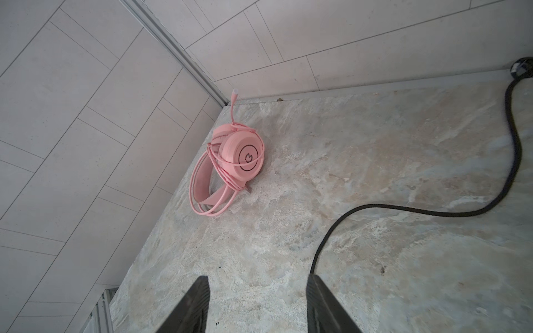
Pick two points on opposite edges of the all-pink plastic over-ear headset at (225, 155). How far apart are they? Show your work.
Real span ≈ 12.6 cm
Edges: (206, 146), (258, 172)
Apparent span = √((258 - 206)² + (172 - 146)²) = 58 px
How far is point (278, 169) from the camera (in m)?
0.398
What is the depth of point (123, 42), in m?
0.522
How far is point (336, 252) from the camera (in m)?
0.266
